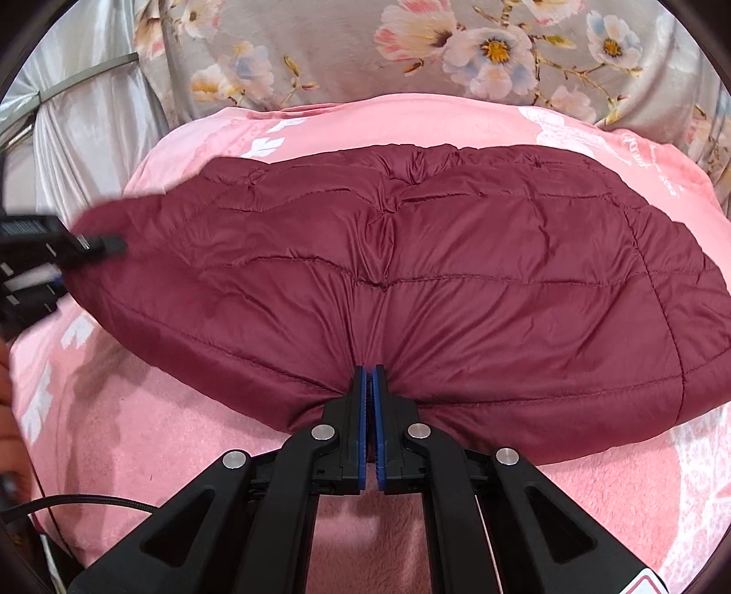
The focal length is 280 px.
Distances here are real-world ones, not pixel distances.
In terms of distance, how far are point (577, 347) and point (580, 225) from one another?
3.48 inches

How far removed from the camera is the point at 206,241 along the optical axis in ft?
0.57

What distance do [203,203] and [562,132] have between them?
608mm

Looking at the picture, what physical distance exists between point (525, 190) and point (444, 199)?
62 mm

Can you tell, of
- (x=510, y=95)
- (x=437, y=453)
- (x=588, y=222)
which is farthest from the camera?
(x=510, y=95)

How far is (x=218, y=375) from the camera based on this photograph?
4.62 inches

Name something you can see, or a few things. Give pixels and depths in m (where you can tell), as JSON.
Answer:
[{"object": "grey floral sheet", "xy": [411, 50]}, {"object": "metal rod", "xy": [90, 74]}, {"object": "black cable", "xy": [82, 500]}, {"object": "pink blanket", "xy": [159, 434], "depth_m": 0.124}, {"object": "dark red quilted jacket", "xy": [457, 283], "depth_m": 0.126}]

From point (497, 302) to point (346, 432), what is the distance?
85mm

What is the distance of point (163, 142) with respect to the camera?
530 millimetres

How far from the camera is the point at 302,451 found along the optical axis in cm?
6.7

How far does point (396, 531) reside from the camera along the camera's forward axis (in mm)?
86

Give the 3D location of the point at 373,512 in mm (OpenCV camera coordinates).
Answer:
(2, 83, 93)

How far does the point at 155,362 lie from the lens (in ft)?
0.43

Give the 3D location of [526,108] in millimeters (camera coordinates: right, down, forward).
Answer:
(363, -456, 454)

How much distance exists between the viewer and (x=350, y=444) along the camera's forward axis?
2.93 inches

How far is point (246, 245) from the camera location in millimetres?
164

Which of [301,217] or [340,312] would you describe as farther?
[301,217]

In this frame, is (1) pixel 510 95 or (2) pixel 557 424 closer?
(2) pixel 557 424
